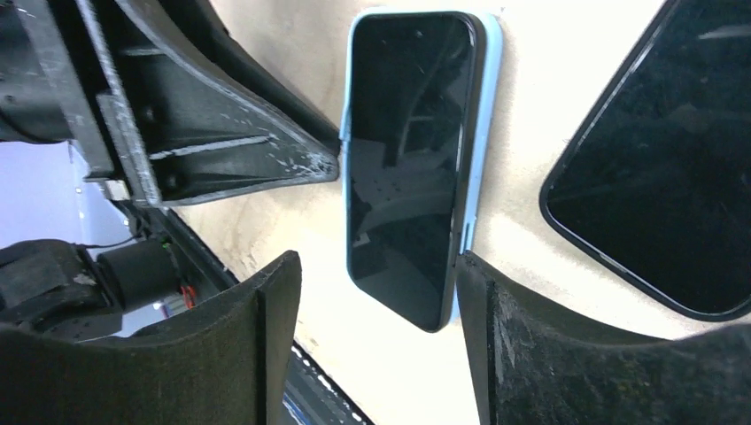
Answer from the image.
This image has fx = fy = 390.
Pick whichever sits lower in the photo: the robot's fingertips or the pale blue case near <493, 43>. The robot's fingertips
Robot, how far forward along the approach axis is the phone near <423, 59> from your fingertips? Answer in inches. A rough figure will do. About 3 inches
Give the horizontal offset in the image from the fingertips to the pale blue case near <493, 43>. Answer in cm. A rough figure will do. Right 4 centimetres
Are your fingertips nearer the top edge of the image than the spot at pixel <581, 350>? Yes
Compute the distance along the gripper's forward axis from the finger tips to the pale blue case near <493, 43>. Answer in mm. About 61 millimetres
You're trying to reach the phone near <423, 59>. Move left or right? Right
